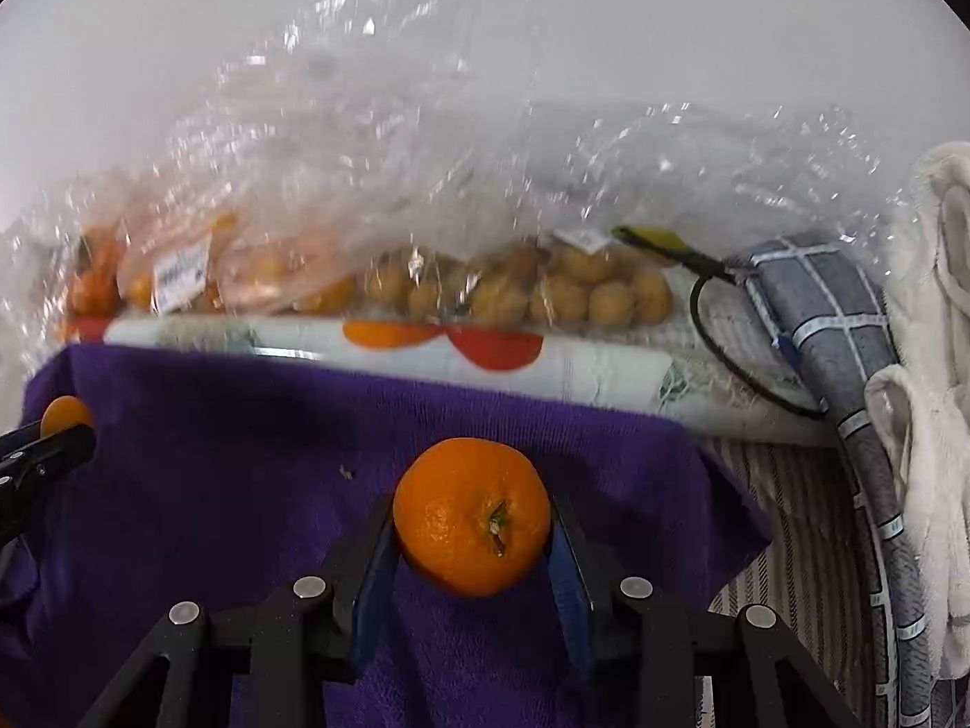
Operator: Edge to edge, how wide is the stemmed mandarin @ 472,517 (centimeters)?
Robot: roughly 4.0 centimeters
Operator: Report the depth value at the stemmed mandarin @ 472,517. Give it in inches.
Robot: roughly 3.8 inches
